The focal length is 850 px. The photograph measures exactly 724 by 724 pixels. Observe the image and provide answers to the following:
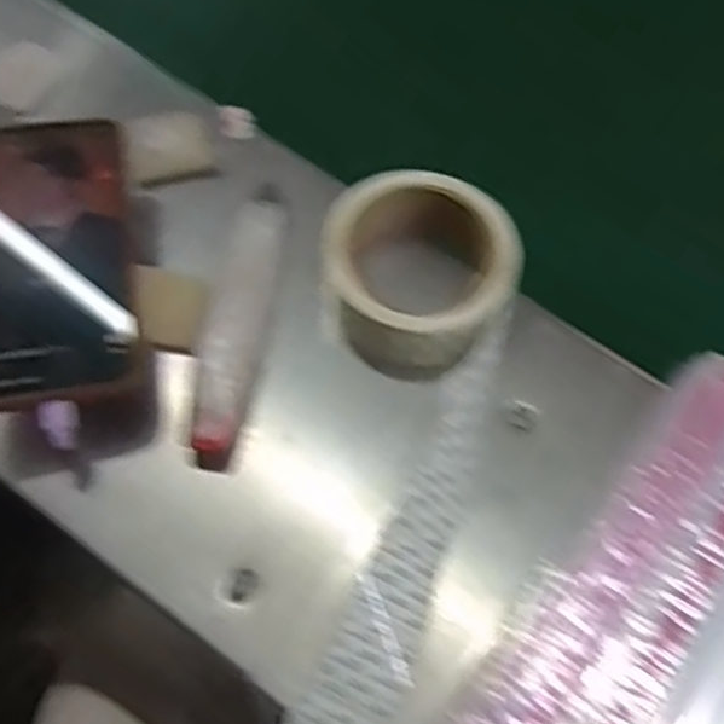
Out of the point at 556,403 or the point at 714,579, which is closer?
the point at 714,579

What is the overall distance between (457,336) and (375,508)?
0.093 meters

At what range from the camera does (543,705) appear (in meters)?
0.359

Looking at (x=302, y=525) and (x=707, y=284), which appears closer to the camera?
(x=302, y=525)

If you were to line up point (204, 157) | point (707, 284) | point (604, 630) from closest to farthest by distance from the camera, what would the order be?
1. point (604, 630)
2. point (204, 157)
3. point (707, 284)

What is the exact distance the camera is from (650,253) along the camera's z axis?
88.7 cm

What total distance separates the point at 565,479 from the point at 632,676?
92mm

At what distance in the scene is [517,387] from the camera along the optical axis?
0.442m

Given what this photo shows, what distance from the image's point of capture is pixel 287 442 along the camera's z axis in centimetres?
41.9

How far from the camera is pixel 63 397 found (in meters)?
0.401

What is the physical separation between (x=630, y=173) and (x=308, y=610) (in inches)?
25.61

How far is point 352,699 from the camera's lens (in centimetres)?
36.6

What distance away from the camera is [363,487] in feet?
1.361

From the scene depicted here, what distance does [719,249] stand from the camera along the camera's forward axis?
2.862 feet

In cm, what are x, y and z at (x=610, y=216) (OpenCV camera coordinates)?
(26.7, -15.5, 88.6)

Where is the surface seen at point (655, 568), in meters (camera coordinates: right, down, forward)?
(0.133, 0.093, 0.382)

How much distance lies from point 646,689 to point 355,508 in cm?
14.9

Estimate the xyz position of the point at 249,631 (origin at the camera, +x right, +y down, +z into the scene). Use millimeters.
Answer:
(-50, 120, 391)

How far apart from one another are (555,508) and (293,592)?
0.420 ft

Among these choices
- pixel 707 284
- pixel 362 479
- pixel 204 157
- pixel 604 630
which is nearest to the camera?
pixel 604 630

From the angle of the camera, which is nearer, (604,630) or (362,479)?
(604,630)

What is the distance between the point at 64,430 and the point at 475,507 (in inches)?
7.60

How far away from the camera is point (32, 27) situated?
55.3 centimetres
